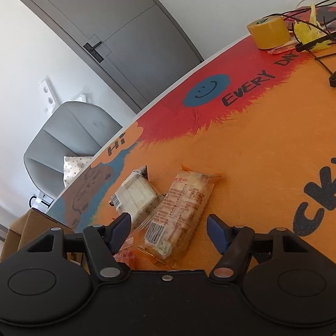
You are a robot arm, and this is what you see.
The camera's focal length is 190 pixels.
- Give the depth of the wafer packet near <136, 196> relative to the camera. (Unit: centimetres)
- 21.0 cm.
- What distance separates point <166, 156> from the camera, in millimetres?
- 267 mm.
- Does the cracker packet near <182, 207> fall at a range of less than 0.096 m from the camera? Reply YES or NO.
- NO.
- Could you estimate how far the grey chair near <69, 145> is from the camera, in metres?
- 0.822 m.
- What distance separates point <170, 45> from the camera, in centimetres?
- 153.4 cm.
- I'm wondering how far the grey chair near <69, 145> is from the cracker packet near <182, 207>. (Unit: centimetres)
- 82.6 cm.
